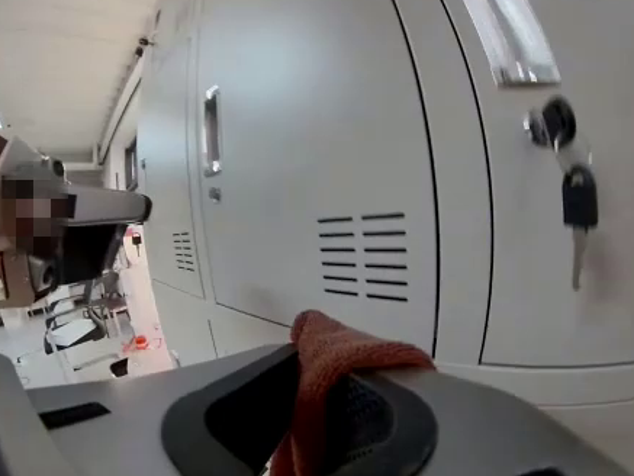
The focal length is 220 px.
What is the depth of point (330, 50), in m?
0.141
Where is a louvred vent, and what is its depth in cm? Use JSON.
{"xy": [363, 253], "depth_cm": 15.2}
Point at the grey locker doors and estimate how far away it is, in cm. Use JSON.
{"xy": [308, 124], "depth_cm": 16.2}
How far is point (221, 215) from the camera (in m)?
0.245
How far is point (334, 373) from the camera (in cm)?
7.7
